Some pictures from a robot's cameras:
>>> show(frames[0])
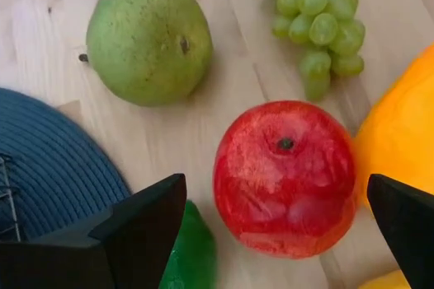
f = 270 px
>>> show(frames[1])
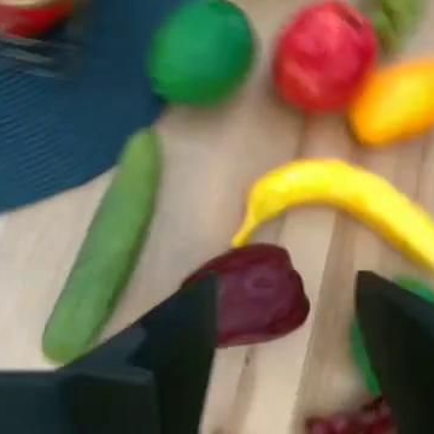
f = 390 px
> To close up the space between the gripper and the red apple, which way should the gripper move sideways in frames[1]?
left
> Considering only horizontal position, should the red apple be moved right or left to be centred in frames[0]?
left
